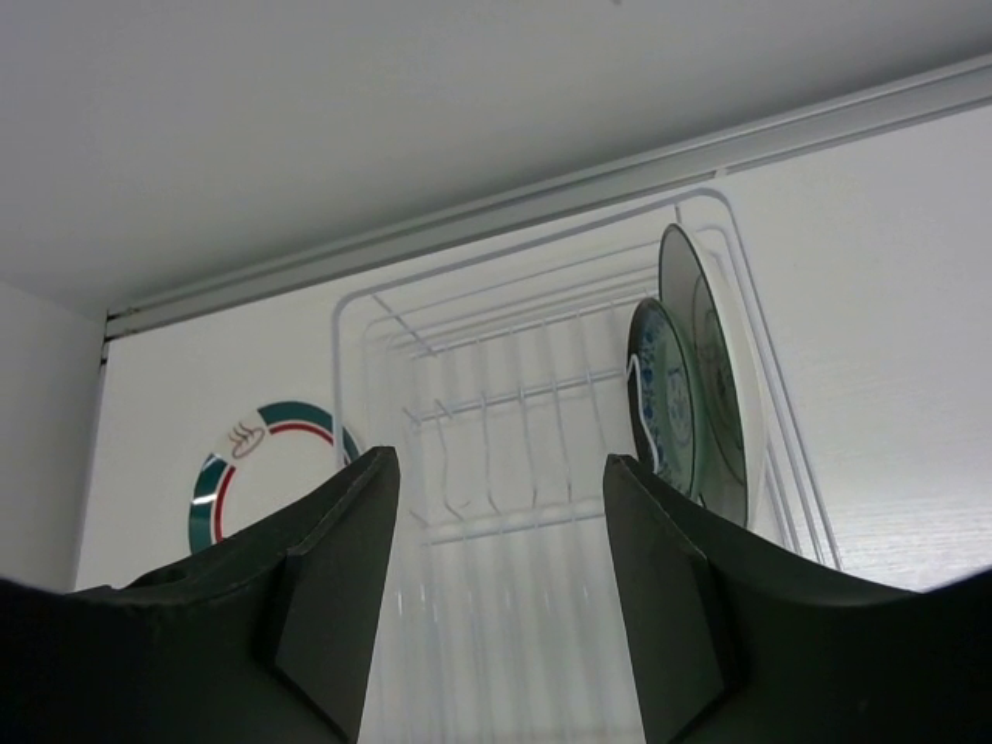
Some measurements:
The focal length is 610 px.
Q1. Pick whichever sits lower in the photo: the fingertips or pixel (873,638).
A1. pixel (873,638)

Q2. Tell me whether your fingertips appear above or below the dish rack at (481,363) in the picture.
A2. below

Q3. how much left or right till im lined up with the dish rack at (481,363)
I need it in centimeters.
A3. left by 1.8 centimetres

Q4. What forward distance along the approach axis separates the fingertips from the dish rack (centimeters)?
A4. 29.9 centimetres

